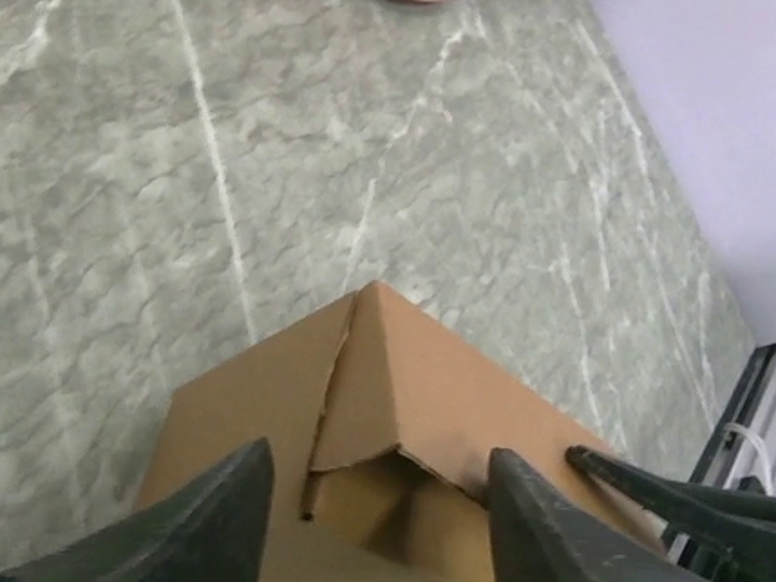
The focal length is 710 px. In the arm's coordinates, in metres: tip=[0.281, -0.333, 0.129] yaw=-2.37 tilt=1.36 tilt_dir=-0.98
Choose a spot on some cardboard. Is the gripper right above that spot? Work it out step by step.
Cardboard: pixel (380, 413)
Going straight down, the gripper lands at: (376, 460)
Error right in the image ≈ -0.002 m
Error up in the image ≈ 0.008 m
Image right, in the arm's axes = (cos(yaw), sin(yaw)) = (cos(-2.37), sin(-2.37)) = (-0.717, -0.697)
Image up, in the arm's axes = (-sin(yaw), cos(yaw)) = (0.697, -0.717)
Move = error right × image right + error up × image up = -0.002 × (-0.717, -0.697) + 0.008 × (0.697, -0.717) = (0.007, -0.004) m
Target = tip + move = (0.281, -0.333) + (0.007, -0.004) = (0.288, -0.337) m
Length of the move = √(0.007² + (-0.004)²) = 0.008 m
Lined up (within 0.02 m)? 0.008 < 0.02, so yes
